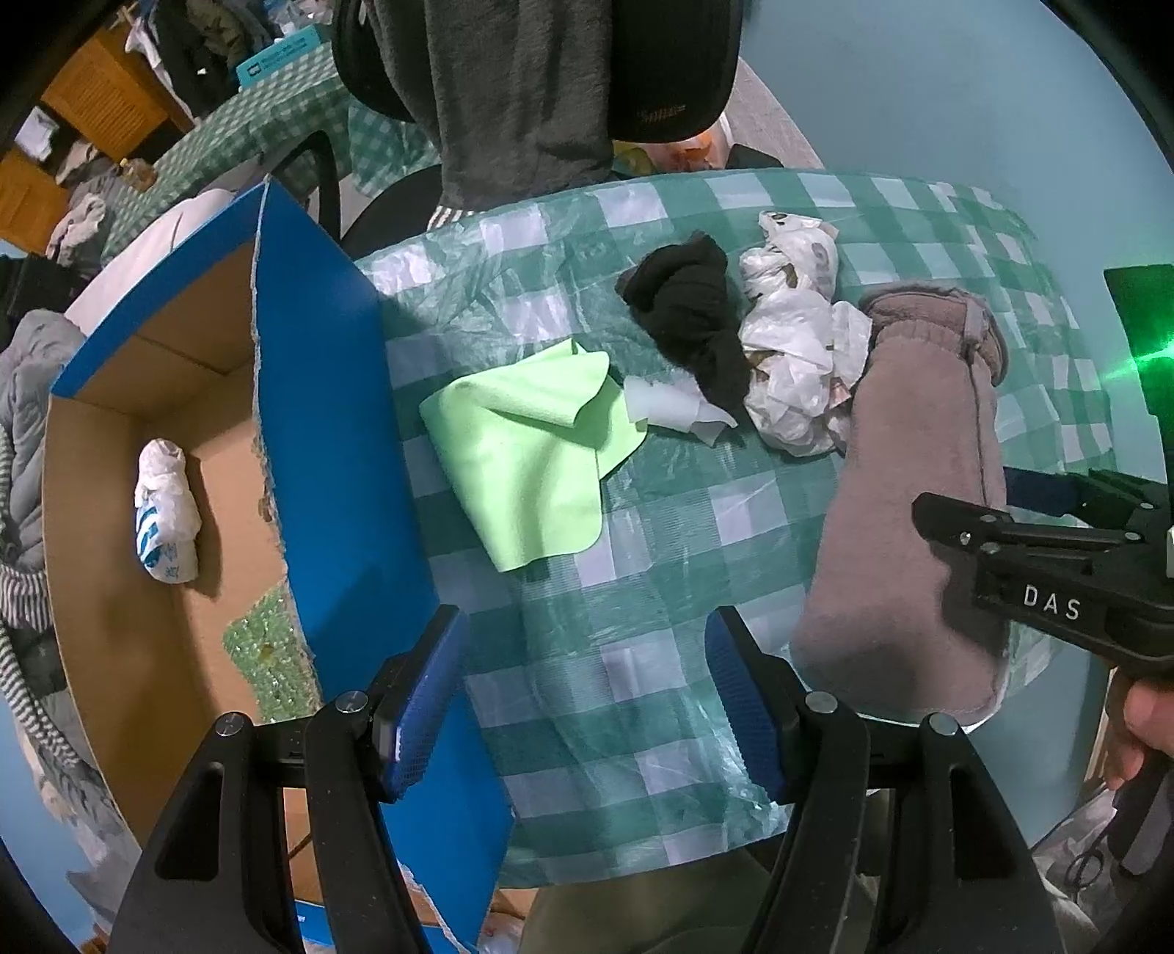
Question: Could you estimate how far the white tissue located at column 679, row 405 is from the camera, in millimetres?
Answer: approx. 196 millimetres

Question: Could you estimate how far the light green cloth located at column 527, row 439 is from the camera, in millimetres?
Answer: approx. 202 millimetres

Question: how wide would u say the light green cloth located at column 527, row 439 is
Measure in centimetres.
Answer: approx. 8.8 centimetres

